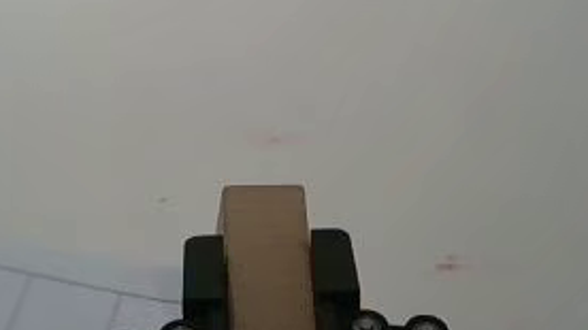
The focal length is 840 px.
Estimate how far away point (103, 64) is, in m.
0.349
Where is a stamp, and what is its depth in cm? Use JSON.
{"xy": [265, 309], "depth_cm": 15.9}
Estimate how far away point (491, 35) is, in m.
0.359
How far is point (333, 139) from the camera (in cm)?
32.8
